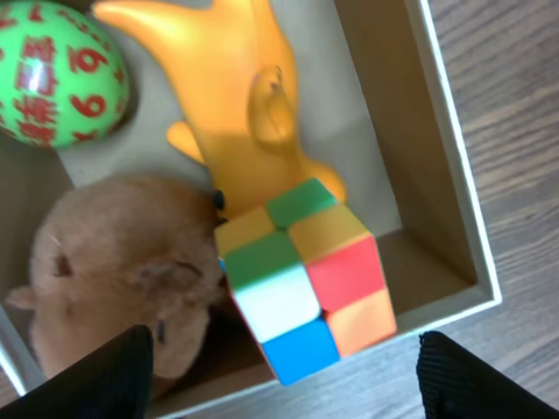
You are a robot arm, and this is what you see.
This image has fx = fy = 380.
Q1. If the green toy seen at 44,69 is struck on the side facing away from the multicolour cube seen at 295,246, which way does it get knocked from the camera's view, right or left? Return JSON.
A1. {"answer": "right"}

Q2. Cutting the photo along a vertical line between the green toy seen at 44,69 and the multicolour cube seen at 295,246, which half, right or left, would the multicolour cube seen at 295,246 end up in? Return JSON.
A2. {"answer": "right"}

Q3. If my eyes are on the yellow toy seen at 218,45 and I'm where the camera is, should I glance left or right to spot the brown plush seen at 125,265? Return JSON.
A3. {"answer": "left"}

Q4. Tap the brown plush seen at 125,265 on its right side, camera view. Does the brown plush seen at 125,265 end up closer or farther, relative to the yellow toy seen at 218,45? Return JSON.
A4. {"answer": "farther"}

